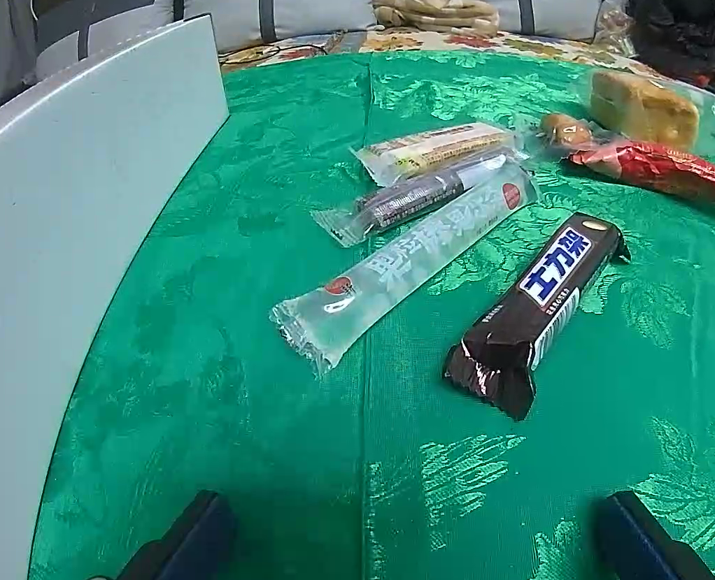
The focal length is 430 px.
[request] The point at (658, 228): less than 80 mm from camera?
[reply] no
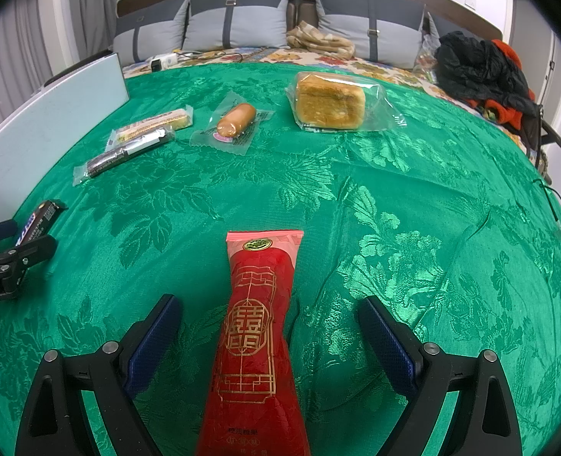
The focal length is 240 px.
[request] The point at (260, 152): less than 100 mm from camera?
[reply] no
